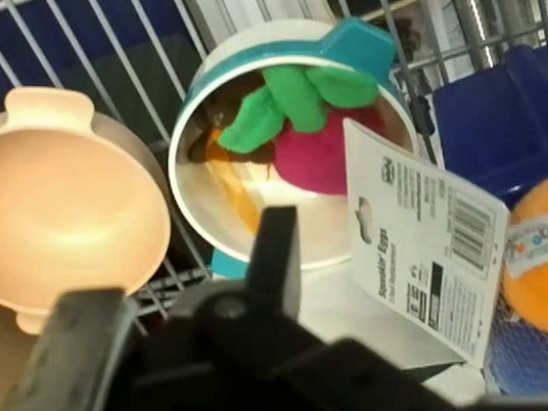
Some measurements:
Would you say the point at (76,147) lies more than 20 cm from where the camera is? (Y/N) Y
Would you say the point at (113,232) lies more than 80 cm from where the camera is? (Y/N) N
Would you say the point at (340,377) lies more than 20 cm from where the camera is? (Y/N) N
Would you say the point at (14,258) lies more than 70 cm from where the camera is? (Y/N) N
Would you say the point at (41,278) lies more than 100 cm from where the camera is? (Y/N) N
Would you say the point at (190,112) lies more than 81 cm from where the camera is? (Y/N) N
